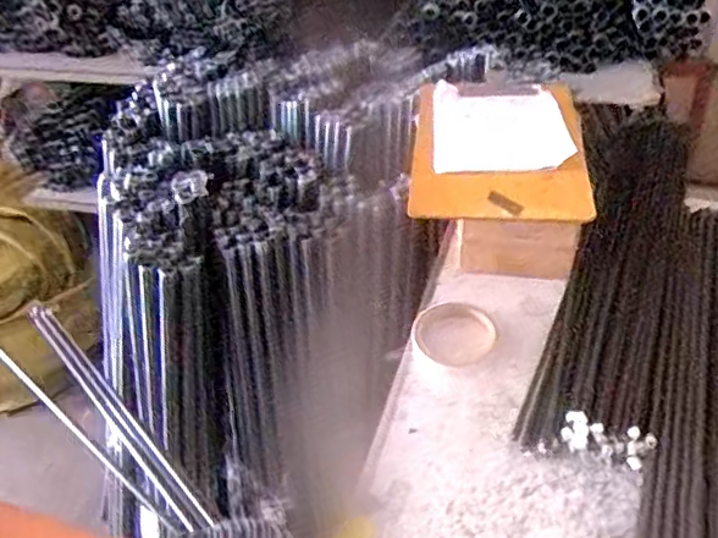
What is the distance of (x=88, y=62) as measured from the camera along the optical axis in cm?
138.0

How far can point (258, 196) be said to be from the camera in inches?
42.50

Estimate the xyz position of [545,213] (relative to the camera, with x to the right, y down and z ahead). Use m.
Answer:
(0.194, -0.058, 0.712)

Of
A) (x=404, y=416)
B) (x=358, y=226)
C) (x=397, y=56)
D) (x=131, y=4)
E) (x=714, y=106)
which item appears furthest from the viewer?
(x=714, y=106)

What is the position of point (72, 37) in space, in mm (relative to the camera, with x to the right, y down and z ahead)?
(-578, -467, 1379)

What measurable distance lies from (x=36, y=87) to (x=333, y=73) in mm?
1239

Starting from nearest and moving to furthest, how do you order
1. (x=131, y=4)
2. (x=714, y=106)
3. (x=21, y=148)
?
(x=131, y=4) < (x=21, y=148) < (x=714, y=106)

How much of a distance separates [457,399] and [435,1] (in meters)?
0.745

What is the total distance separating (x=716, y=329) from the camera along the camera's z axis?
0.691 m

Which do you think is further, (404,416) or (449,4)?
(449,4)

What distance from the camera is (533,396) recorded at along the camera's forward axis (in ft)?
2.191

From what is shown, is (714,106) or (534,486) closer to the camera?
(534,486)

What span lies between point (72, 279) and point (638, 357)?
57.78 inches

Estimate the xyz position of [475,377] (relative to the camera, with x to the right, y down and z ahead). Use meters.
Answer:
(0.118, 0.110, 0.693)

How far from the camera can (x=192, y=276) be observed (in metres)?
0.957

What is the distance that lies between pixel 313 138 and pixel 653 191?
0.531 meters

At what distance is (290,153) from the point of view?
1134mm

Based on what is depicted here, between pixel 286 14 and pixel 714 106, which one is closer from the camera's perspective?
pixel 286 14

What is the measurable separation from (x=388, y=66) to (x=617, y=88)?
15.01 inches

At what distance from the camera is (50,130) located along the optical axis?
1.588 meters

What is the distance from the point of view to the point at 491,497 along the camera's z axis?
0.597 metres

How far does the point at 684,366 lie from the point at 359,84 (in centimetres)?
68.2

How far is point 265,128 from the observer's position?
45.14 inches
